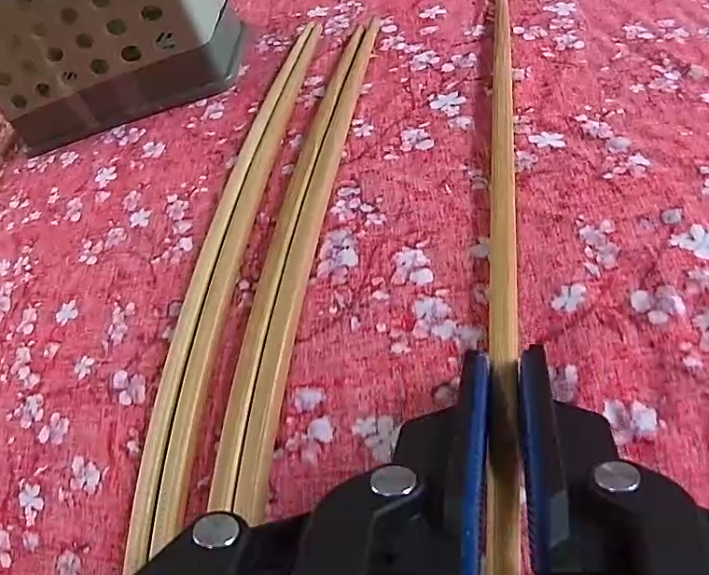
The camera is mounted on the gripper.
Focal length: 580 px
What's the 3D distance the spot at (453, 321) to the spot at (382, 410)? In centimeters, please.
Answer:
About 2.9 cm.
Checking: how far is the spot at (490, 286) from my camera right now? In centimeters, please.
Answer:
14.5 cm, roughly.
Relative to the camera, is the spot at (337, 522) nearer than the spot at (382, 410)? Reply YES or NO.
Answer:
YES.
is the spot at (453, 321) further away than 31 cm from cam
Reply YES or NO.
Answer:
NO.
Find the distance between the spot at (657, 237) and the camera. In centimeters, please.
Answer:
13.9 cm from the camera.
What's the depth of the spot at (121, 398) in this frame? In centimeters, please.
Answer:
The depth is 16.3 cm.
